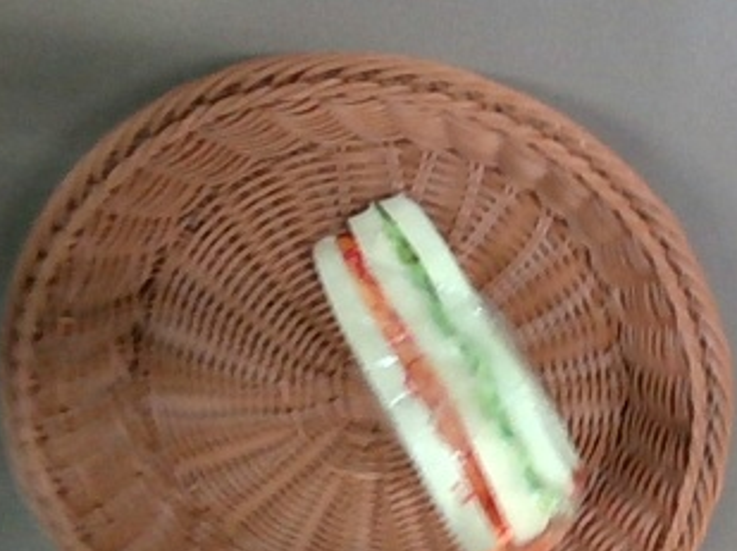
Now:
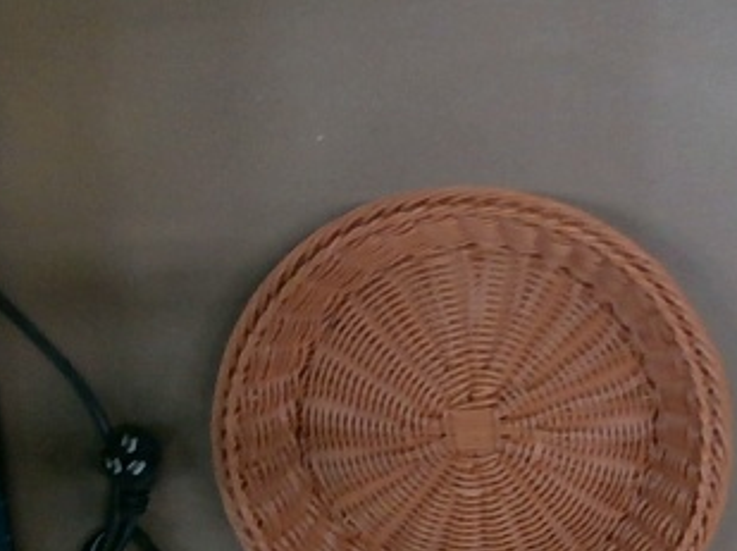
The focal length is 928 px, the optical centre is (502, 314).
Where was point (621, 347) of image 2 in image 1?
[593, 311]
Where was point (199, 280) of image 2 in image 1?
[4, 135]
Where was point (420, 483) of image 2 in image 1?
[297, 453]
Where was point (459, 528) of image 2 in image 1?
[344, 515]
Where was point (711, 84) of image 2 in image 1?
out of view
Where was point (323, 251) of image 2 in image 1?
[178, 124]
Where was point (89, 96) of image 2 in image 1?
out of view
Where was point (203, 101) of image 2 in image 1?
out of view
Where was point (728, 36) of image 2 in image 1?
out of view
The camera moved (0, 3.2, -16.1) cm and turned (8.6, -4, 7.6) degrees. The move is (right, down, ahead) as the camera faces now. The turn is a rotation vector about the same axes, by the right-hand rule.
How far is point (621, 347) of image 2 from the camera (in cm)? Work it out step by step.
Same point in image 1: (593, 311)
Lens distortion: small
Corrected for the turn = (593, 311) rotated by (-8.6, 4, -7.6) degrees = (668, 435)
Disparity in y = 435 - 347 = 88 px
Pixels from centre = 435 - 314 = 121 px
Depth = (focal length × move down - pixels from centre × move ahead) / disparity = (928 × 3.2 - 121 × (-16.1)) / 88 = (2969.6 - (-1948.1)) / 88 = 4917.7 / 88 = 55.9 cm
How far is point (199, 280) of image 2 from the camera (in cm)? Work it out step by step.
Same point in image 1: (4, 135)
Lens distortion: small
Corrected for the turn = (4, 135) rotated by (-8.6, 4, -7.6) degrees = (81, 339)
Disparity in x = 81 - 199 = -118 px
Pixels from centre = 81 - 502 = -421 px
Depth = (focal length × move right - pixels from centre × move ahead) / disparity = (928 × 0 - (-421) × (-16.1)) / (-118) = (0 - 6778.1) / (-118) = -6778.1 / (-118) = 57.4 cm
